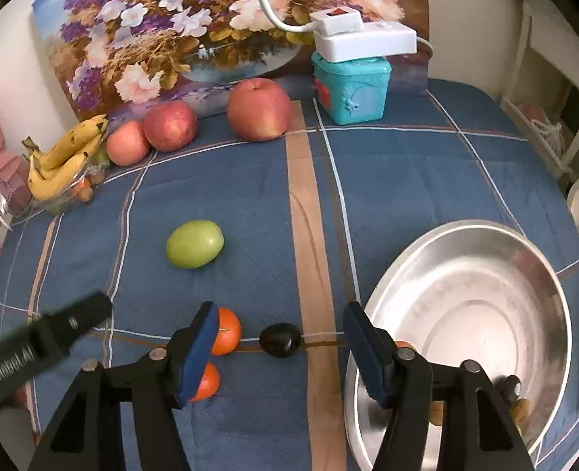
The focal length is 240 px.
Question: Depth of the green fruit at 195,244 from the viewer (centimeters)?
Answer: 18 centimeters

Question: Please give distance of the spot at pixel 210,197 from the small dark fruit at 280,340. Give it in centimeters.
Answer: 16 centimeters

Question: the depth at the spot at pixel 210,197 (centimeters)?
Answer: 24 centimeters

Question: Distance of the teal box at 352,89 from camera < 15 centimeters? Write 1 for yes and 0 for no.
Answer: 0

